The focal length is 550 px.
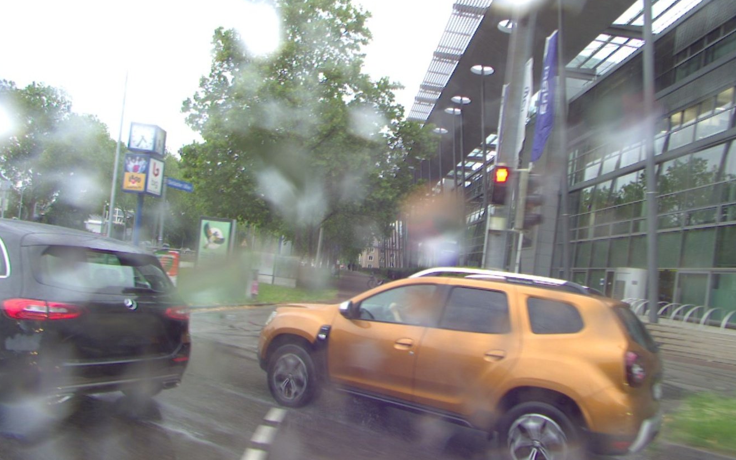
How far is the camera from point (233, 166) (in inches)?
1145

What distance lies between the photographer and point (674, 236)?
29213mm

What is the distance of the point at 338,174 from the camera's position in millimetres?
27920

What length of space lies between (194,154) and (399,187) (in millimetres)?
12884

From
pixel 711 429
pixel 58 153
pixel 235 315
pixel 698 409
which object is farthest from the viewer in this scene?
pixel 58 153

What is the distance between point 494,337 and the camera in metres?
4.81

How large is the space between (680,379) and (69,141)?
2721 inches

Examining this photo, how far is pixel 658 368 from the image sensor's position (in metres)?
4.11

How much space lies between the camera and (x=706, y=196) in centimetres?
3522

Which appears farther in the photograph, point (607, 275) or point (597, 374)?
point (607, 275)

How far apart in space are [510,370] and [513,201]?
12.6 feet

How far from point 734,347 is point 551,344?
14379 mm

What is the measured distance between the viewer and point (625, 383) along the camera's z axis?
4071 mm

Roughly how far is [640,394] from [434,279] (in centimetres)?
2397

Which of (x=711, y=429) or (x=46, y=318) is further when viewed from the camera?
(x=711, y=429)

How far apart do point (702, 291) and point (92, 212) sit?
72946 millimetres

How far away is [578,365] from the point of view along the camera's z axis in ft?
13.9

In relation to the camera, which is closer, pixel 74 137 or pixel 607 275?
pixel 607 275

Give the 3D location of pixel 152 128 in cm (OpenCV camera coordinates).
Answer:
(-773, -347, 2023)

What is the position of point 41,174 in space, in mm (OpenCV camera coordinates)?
(-33982, -5418, 58676)

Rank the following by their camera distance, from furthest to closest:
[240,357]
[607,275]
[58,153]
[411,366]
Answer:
[58,153], [607,275], [240,357], [411,366]

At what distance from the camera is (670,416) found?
4042 mm

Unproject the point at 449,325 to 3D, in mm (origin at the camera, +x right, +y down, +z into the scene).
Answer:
(751, 840, 4937)
